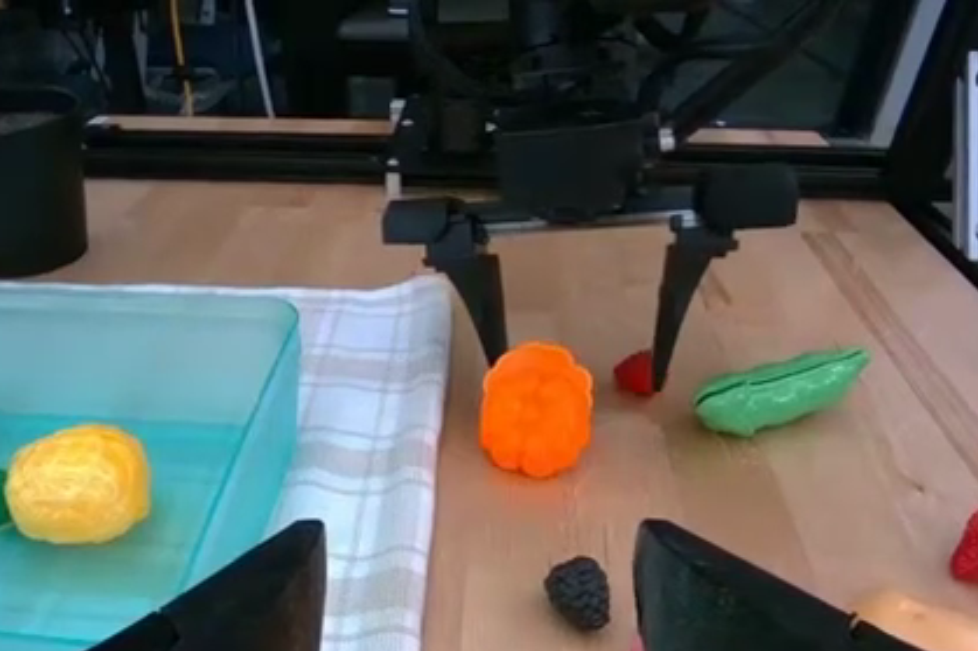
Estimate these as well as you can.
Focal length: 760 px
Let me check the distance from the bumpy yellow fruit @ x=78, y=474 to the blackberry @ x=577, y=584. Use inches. Roughly 7.5in.
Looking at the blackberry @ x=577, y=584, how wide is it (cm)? Somewhere near 2.1cm.
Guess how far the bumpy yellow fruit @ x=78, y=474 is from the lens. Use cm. 28.4cm.
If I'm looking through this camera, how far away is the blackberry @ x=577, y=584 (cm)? 27.5cm, roughly.
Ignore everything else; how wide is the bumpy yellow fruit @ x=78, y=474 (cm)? I'd say 5.2cm.
